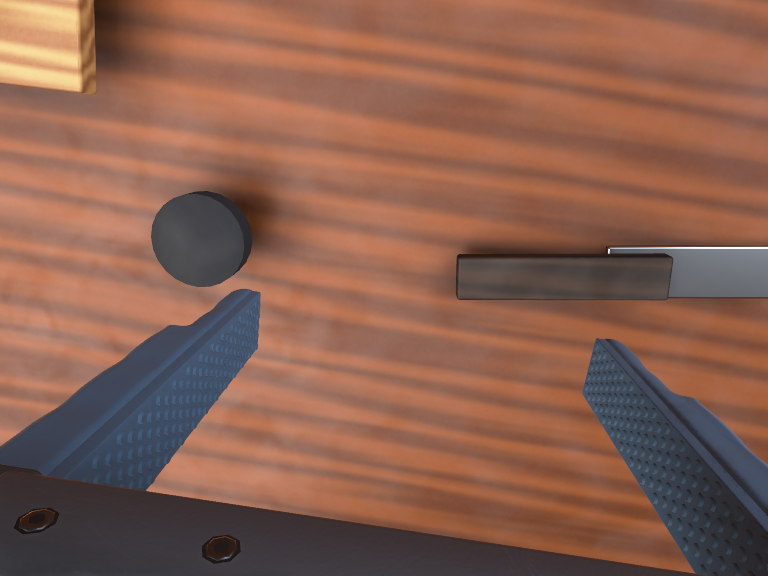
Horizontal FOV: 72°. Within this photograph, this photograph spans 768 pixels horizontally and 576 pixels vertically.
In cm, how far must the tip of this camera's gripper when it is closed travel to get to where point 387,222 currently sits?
15.2

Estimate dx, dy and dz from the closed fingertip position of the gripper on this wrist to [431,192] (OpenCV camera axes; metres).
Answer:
(0.015, -0.082, 0.131)

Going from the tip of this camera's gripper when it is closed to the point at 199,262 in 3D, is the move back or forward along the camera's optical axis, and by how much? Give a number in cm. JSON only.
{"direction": "forward", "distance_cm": 10.5}

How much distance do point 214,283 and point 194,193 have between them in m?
0.05

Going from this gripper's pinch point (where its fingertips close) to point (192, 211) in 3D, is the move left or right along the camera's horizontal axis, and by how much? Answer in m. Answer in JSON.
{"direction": "left", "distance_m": 0.124}

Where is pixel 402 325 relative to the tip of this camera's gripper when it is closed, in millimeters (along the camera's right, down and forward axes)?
(-2, 4, 157)

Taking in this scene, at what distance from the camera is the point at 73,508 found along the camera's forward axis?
7.1 cm

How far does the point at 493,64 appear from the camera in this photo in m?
0.31

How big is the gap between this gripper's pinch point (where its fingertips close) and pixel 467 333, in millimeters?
162

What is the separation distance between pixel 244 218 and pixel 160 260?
0.06 m

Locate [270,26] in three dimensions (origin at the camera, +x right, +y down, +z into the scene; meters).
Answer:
(-0.067, -0.155, 0.315)

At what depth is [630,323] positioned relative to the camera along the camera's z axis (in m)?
0.35

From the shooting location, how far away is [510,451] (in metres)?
0.39

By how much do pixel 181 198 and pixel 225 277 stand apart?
0.05m

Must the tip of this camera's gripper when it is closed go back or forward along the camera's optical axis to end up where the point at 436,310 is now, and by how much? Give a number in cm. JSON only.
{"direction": "forward", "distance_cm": 15.2}

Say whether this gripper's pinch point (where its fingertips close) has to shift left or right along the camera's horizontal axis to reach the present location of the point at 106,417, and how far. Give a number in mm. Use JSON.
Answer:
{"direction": "left", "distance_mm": 73}

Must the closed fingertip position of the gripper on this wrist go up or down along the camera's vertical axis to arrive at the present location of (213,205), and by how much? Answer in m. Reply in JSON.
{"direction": "up", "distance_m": 0.069}

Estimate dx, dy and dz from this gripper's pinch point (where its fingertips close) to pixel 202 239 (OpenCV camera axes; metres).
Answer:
(-0.120, -0.049, 0.101)

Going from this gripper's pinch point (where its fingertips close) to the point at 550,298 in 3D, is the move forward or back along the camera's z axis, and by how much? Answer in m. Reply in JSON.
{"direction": "forward", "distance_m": 0.125}

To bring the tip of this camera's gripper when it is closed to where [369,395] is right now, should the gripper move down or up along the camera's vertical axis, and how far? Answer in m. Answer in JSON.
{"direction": "down", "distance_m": 0.056}
